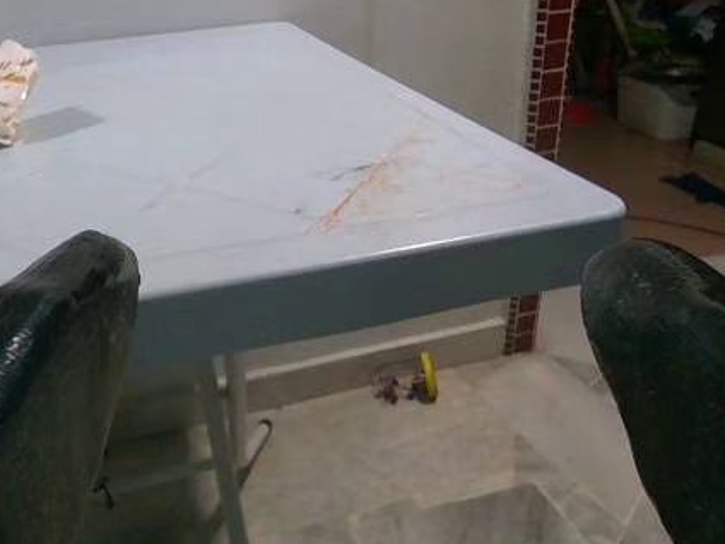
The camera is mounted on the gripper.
Input: What distance is pixel (554, 115) from the camera at, in centimeters? Leave out the unit.
Output: 123.1
Input: How far is pixel (414, 156) away from pixel (713, 286), in centimeters? Leave out the unit.
Output: 39.5
Input: Need depth of pixel (35, 151) from the camera. (in centimeters) Leave out the unit.
Output: 49.5
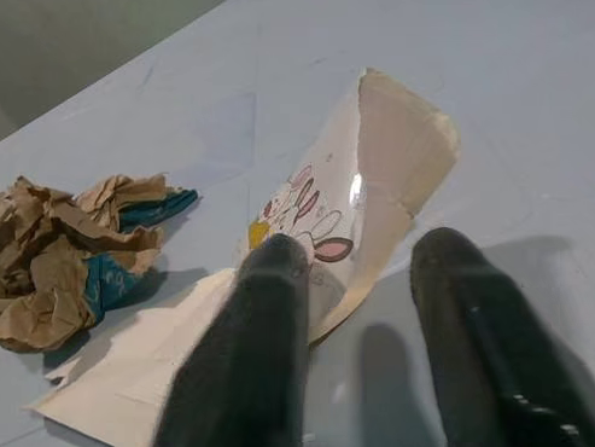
Input: What distance is pixel (396, 350) from the camera at, in centimeters? Leave out the unit.
Output: 12.6
Input: How far is pixel (552, 168) away from pixel (273, 48), in centimeters? Leave out the unit.
Output: 24.2
Input: Need depth of pixel (552, 168) from the camera. (in centimeters) Leave out the unit.
Output: 16.1
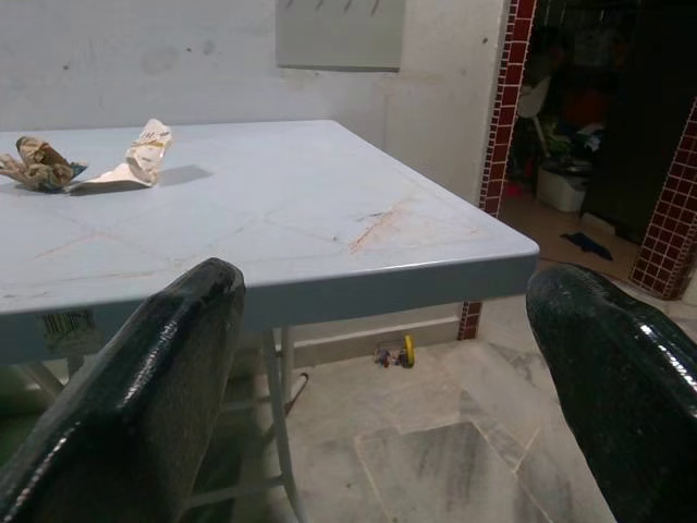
Input: What distance is pixel (70, 25) from the camera at, in centimeters? Leave out the unit.
Output: 87.2
Input: How far is pixel (254, 195) away from pixel (49, 265), in centimeters? Leave out the unit.
Output: 22.0
Input: Need depth of pixel (49, 265) from the camera. (in centimeters) Leave out the unit.
Output: 33.4
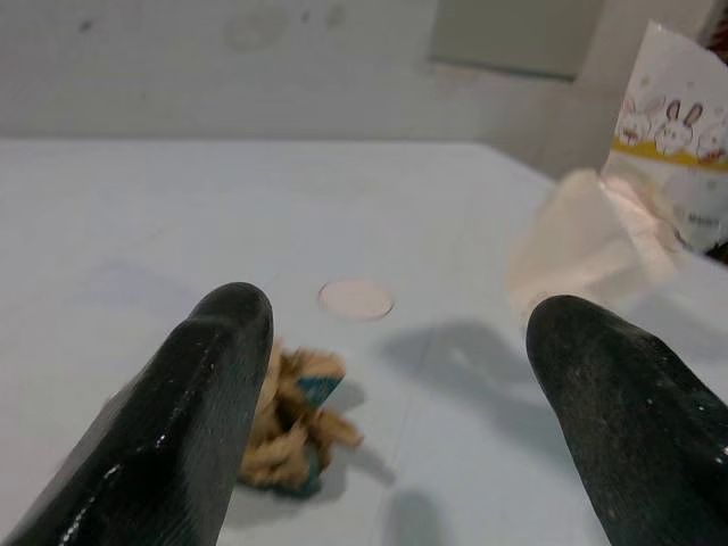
Input: What distance is pixel (451, 77) from the camera at, in centimeters? Leave out the unit.
Output: 78.7
Input: How far is pixel (238, 466) away from pixel (462, 61), in centimeters? Leave out the unit.
Output: 82.4
Input: Need depth of pixel (544, 345) from the camera. (in centimeters) Leave out the unit.
Output: 9.5
